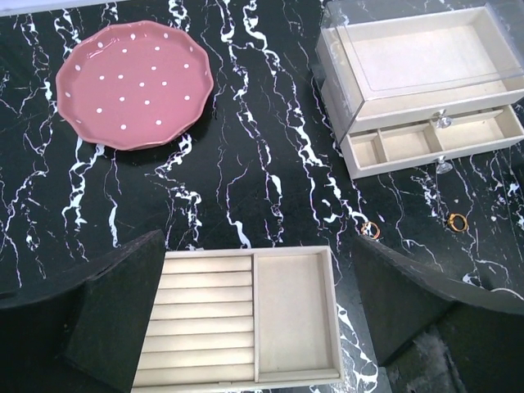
Question: Which sits nearest the claw tips: the pink spotted plate near (x=135, y=82) or the drawer box near (x=395, y=71)?
a. the drawer box
b. the pink spotted plate
Answer: a.

